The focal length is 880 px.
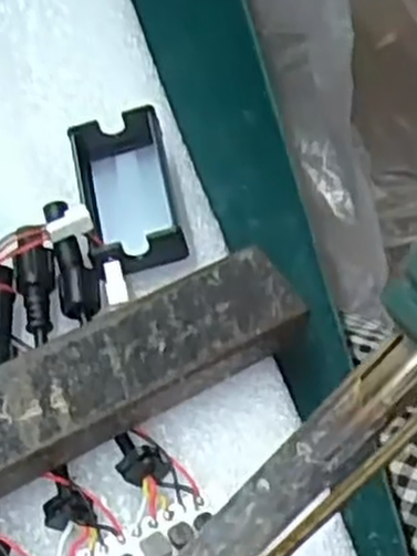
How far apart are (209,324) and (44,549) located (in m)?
0.077

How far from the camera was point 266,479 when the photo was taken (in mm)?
175

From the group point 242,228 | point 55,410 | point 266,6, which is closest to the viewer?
point 55,410

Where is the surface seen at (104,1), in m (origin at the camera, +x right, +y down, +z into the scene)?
(-0.038, -0.098, 0.335)

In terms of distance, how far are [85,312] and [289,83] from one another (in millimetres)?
566

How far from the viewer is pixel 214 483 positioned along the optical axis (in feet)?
0.777

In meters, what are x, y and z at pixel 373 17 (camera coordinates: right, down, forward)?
(0.154, -0.241, 0.871)

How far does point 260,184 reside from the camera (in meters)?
0.326

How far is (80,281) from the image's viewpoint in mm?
263

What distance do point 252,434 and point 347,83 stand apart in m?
0.503

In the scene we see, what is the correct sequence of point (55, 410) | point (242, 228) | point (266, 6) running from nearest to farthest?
point (55, 410), point (242, 228), point (266, 6)

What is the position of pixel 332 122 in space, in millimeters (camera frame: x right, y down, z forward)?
(96, -118, 708)

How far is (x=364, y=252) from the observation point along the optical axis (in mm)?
795

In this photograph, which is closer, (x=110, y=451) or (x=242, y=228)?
(x=110, y=451)

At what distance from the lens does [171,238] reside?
0.266 metres

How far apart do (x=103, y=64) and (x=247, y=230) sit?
0.080 metres

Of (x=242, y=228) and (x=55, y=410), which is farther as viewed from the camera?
(x=242, y=228)

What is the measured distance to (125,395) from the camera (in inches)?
9.16

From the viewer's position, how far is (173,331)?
24.7 cm

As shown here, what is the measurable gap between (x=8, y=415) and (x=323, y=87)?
1.679ft

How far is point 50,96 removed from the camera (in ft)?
1.059

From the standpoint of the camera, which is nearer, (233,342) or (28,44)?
(233,342)

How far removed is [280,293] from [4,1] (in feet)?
0.515
